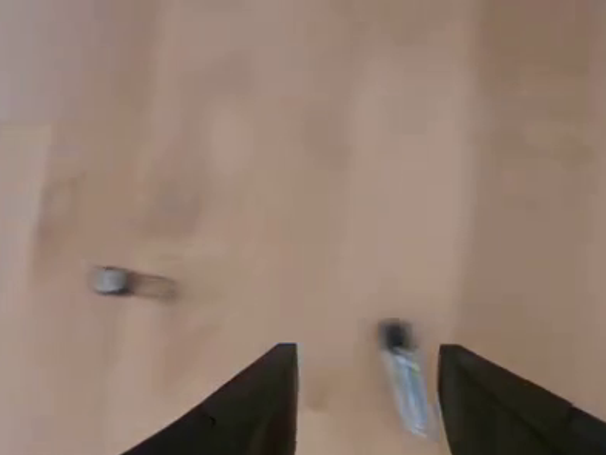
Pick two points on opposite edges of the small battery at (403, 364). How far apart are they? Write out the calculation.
Physical size ≈ 4.5 cm
Edge pixels: (392, 320), (421, 435)
Size in pixels = √((421 - 392)² + (435 - 320)²) = 119 px
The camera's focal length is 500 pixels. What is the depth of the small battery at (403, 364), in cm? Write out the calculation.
Distance = focal length · physical size / size in pixels = 500 · 4.5 / 119 = 18.9 cm
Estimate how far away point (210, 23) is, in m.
0.22
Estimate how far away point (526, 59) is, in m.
0.20
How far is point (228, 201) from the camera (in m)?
0.21
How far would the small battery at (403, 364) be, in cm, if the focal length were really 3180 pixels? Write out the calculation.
Distance = focal length · physical size / size in pixels = 3180 · 4.5 / 119 = 120.3 cm
